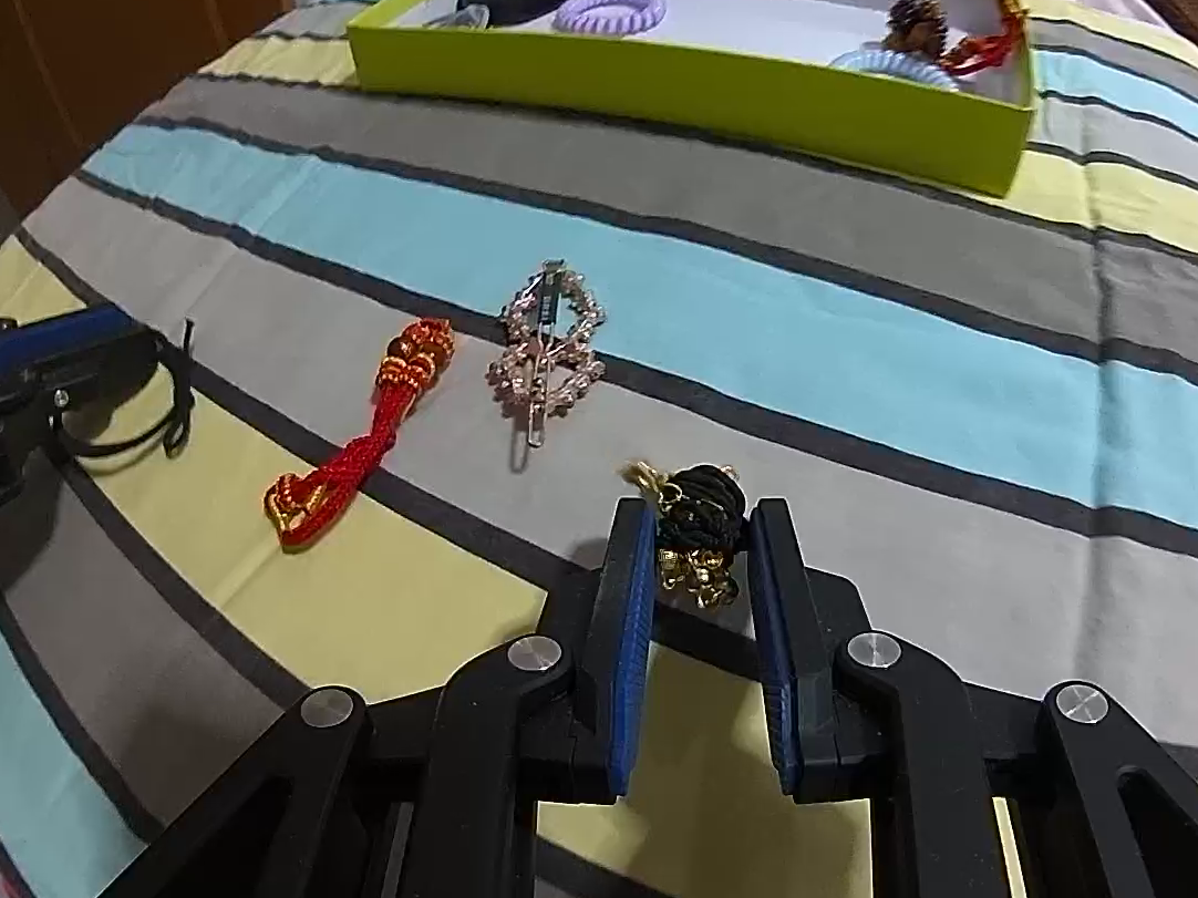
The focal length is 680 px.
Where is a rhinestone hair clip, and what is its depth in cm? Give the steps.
Location: (548, 359)
Edges: (503, 400), (592, 295)
Span in pixels = sqrt((592 - 503)**2 + (400 - 295)**2) = 138 px
True span ~ 3.5 cm
Depth = focal length * true span / span in pixels = 680 * 3.5 / 138 = 17.2 cm
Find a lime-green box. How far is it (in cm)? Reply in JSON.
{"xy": [700, 95], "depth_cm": 21.8}
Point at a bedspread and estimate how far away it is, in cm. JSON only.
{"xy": [921, 317], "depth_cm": 17.2}
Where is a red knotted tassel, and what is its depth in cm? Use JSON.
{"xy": [374, 444], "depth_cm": 14.5}
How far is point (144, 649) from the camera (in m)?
0.110
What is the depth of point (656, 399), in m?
0.159
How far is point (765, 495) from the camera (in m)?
0.142
